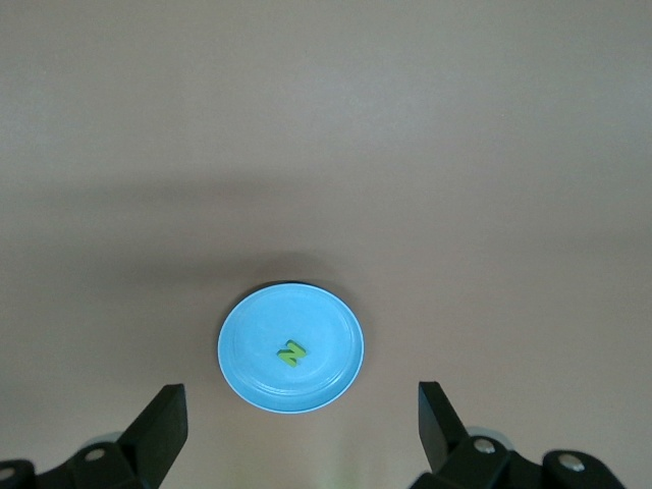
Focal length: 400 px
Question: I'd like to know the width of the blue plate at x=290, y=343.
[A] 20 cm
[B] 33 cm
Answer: A

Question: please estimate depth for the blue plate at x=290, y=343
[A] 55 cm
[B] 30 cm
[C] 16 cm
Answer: A

